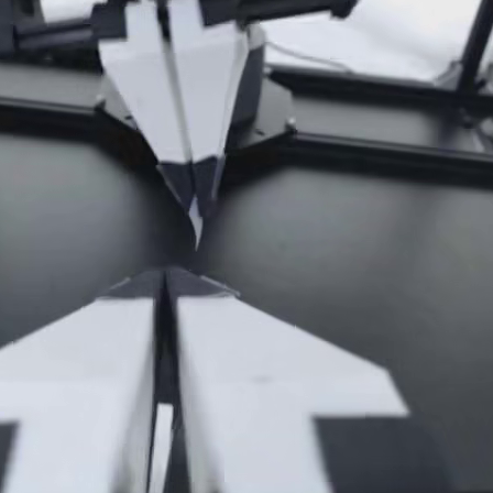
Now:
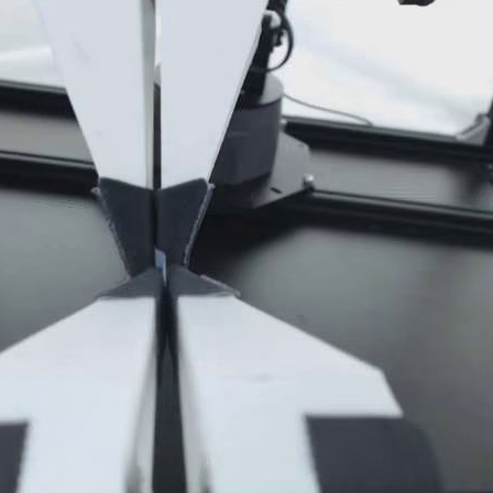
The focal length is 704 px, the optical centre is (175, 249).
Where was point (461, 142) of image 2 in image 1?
[436, 88]
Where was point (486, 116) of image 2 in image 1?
[459, 62]
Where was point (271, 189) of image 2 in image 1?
[255, 131]
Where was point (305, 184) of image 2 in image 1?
[287, 126]
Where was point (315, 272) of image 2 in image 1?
[297, 208]
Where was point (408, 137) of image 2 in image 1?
[386, 82]
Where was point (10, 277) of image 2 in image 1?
[19, 216]
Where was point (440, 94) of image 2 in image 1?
[417, 41]
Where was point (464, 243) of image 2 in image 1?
[435, 180]
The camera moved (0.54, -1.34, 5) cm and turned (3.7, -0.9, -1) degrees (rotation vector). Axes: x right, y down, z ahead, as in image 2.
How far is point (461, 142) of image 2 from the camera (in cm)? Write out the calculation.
Match in image 1: (436, 88)
Lens distortion: small
With the camera's turn undone = (436, 88) rotated by (-3.7, 0.9, 1) degrees = (448, 139)
Shift in x = 448 - 461 = -13 px
Pixels from centre = 448 - 175 = 273 px
Depth = (focal length * move right - pixels from centre * move ahead) / shift = (704 * 0.54 - 273 * 5) / (-13) = (380.16 - 1365) / (-13) = -984.84 / (-13) = 75.8 cm
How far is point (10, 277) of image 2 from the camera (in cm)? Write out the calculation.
Match in image 1: (19, 216)
Lens distortion: small
With the camera's turn undone = (19, 216) rotated by (-3.7, 0.9, 1) degrees = (31, 259)
Shift in x = 31 - 10 = 21 px
Pixels from centre = 31 - 175 = -144 px
Depth = (focal length * move right - pixels from centre * move ahead) / shift = (704 * 0.54 - (-144) * 5) / 21 = (380.16 - (-720)) / 21 = 1100.16 / 21 = 52.4 cm
